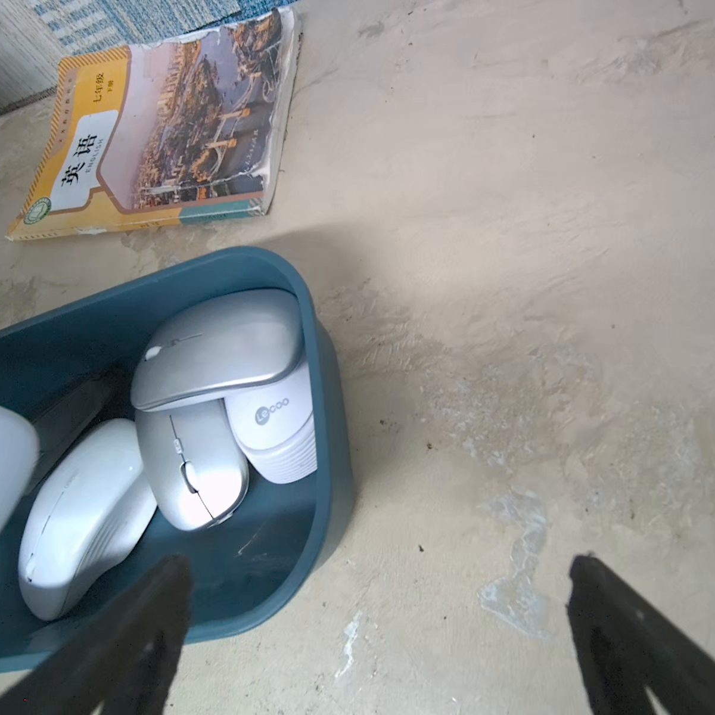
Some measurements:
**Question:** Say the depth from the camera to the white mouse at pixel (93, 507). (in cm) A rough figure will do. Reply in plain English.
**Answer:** Close to 23 cm.

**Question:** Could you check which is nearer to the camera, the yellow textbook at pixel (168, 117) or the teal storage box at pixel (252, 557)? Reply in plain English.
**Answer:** The nearer one is the teal storage box.

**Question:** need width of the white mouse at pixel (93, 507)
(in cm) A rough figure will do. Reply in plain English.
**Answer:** Probably around 6 cm.

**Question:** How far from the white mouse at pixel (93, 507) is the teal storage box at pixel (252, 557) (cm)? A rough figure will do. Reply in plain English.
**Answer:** 10 cm

